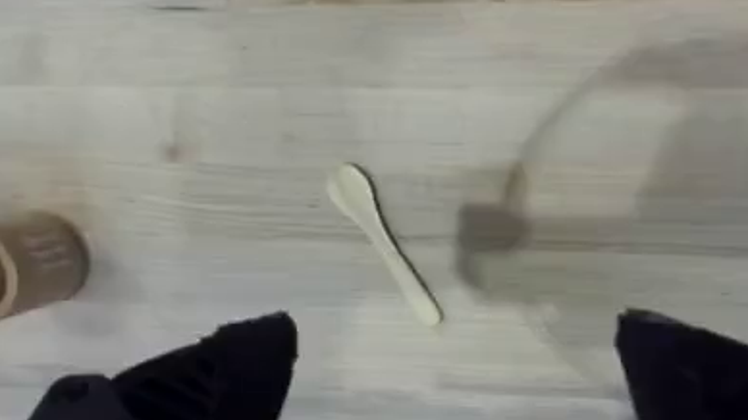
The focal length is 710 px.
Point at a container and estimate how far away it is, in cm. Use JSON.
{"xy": [10, 268], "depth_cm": 40.4}
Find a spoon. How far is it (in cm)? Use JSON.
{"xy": [386, 245], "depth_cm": 42.0}
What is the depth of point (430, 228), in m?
0.42
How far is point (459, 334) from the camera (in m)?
0.43
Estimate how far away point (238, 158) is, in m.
0.43
